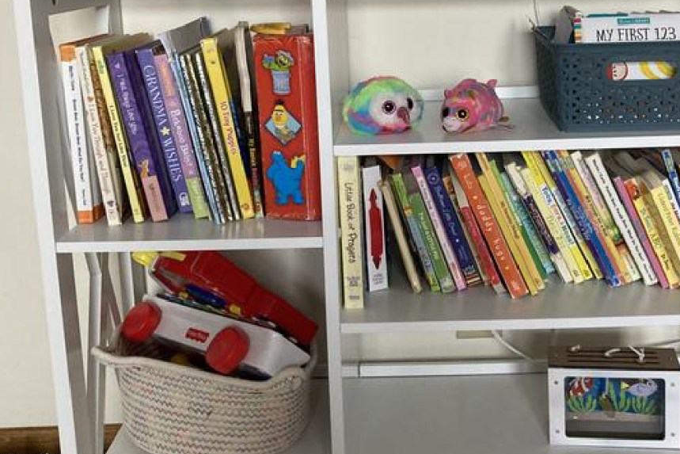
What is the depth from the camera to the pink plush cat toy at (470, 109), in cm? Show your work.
Edges: (440, 117), (508, 118)
True size across the view ≈ 8.9 cm
Size in pixels = √((508 − 440)² + (118 − 117)²) = 68 px
Focal length ≈ 1060 px
Depth = focal length × true size ÷ size in pixels = 1060 × 8.9 ÷ 68 = 138.7 cm
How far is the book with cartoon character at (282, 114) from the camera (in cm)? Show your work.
Edges: (282, 34), (295, 219)
True size across the view ≈ 24.2 cm
Size in pixels = √((295 − 282)² + (219 − 34)²) = 185 px
Depth = focal length × true size ÷ size in pixels = 1060 × 24.2 ÷ 185 = 138.7 cm
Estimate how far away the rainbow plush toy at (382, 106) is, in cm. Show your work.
Edges: (342, 105), (423, 105)
True size across the view ≈ 10.6 cm
Size in pixels = 423 − 342 = 81 px
Depth = focal length × true size ÷ size in pixels = 1060 × 10.6 ÷ 81 = 138.7 cm
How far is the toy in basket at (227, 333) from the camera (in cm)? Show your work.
Edges: (127, 314), (303, 366)
True size across the view ≈ 26.6 cm
Size in pixels = √((303 − 127)² + (366 − 314)²) = 184 px
Depth = focal length × true size ÷ size in pixels = 1060 × 26.6 ÷ 184 = 153.2 cm
